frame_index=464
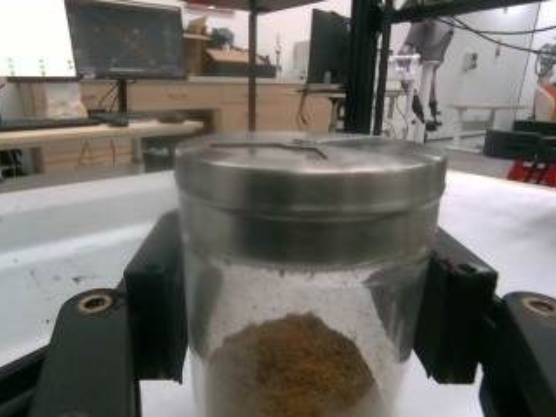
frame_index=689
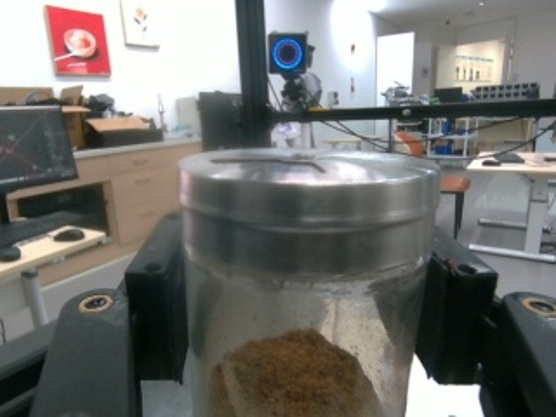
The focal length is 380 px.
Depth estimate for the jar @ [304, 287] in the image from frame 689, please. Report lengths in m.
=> 0.061 m
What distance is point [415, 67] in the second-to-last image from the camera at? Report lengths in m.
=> 2.905 m
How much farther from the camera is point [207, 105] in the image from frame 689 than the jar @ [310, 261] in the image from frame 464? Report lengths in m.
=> 1.898 m
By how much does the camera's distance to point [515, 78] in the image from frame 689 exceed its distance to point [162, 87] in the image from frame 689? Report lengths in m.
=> 3.087 m
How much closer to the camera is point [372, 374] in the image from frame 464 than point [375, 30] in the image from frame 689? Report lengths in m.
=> 7.003 m
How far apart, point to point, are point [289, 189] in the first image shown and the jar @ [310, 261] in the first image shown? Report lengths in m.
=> 0.012 m
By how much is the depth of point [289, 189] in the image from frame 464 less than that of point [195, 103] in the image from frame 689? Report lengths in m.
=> 3.607 m
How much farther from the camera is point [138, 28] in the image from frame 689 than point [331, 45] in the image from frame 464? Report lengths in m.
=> 1.257 m
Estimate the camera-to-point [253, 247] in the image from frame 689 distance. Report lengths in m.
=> 0.060 m
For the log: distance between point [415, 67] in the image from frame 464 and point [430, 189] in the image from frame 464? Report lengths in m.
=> 3.195 m
